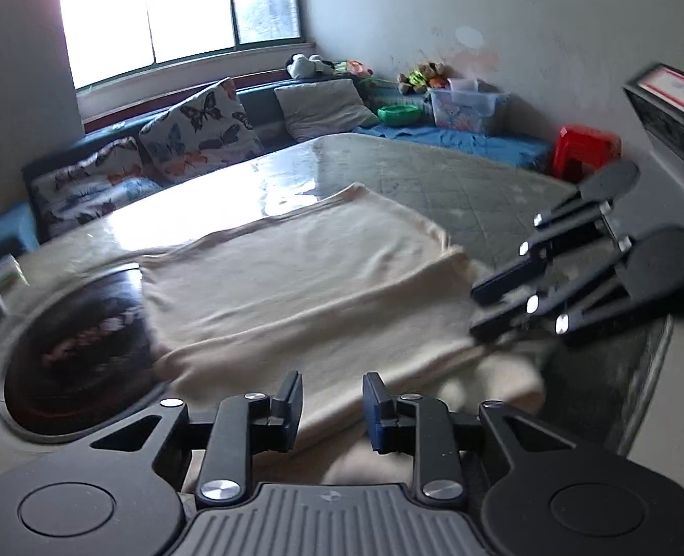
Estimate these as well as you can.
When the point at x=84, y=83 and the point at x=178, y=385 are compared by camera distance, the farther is the point at x=84, y=83.
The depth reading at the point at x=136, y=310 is 316 millimeters.
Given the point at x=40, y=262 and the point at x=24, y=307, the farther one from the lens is the point at x=40, y=262.
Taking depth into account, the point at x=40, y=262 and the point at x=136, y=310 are 291 millimeters apart.
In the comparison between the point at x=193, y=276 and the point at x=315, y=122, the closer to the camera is the point at x=193, y=276.
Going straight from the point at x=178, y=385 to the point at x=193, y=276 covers 162 millimeters.
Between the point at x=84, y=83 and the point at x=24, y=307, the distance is 2628 millimeters.
